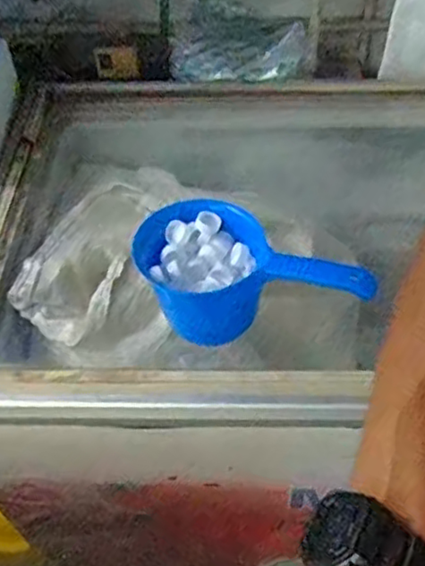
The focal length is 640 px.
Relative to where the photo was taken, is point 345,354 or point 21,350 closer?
point 21,350

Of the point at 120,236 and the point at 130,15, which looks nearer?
the point at 120,236

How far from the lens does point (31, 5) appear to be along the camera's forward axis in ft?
4.156

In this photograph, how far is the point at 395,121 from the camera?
114.9 cm

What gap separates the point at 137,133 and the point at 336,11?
1.533 feet

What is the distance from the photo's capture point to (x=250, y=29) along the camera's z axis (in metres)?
1.289

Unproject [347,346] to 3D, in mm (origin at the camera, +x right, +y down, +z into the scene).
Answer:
(233, 109, 1085)

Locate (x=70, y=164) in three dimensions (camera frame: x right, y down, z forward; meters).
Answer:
(-0.263, -0.219, 1.224)

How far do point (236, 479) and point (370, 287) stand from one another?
1.137 ft

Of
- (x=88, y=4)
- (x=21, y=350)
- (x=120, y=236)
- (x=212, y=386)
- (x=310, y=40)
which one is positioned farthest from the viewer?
(x=88, y=4)

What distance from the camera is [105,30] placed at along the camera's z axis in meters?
1.316

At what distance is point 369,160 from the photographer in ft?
3.993

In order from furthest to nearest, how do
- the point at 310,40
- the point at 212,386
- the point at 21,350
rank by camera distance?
1. the point at 310,40
2. the point at 21,350
3. the point at 212,386

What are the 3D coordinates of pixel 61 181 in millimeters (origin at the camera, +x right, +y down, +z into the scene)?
(-280, -188, 1225)

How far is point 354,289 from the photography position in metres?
0.664

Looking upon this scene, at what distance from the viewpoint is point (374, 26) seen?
129.0 cm

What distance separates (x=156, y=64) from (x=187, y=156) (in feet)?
0.721

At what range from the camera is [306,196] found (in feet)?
4.201

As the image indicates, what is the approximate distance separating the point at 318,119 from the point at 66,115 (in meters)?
0.458

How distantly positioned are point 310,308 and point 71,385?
1.524ft

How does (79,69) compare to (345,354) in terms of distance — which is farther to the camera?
(79,69)

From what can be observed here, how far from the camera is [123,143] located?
3.991ft

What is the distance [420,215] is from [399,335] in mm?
991
